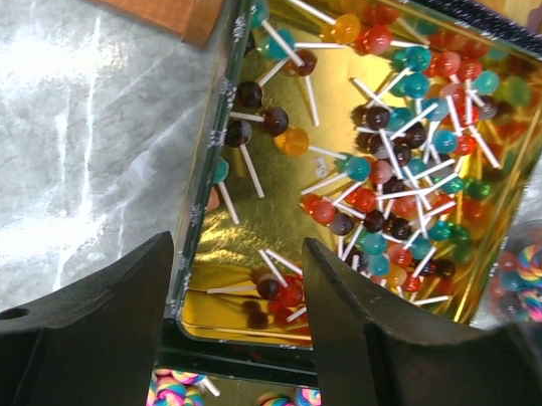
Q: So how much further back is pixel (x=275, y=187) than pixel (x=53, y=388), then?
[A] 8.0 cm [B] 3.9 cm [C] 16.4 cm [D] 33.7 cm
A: C
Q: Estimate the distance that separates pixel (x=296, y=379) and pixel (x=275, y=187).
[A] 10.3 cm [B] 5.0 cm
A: A
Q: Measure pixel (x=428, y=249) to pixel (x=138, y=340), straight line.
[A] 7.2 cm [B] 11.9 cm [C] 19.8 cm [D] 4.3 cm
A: C
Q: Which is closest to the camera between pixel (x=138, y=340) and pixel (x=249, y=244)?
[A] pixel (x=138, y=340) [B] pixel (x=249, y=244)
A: A
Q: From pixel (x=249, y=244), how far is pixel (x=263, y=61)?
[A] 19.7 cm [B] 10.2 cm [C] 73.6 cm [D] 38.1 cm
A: B
